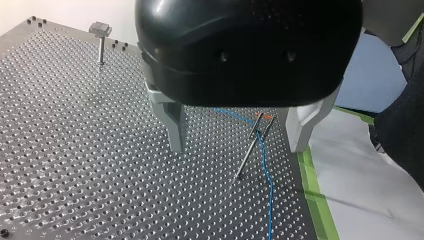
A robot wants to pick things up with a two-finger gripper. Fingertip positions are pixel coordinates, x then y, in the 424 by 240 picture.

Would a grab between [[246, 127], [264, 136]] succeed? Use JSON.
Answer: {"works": true}

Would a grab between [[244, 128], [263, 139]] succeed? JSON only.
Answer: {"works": true}

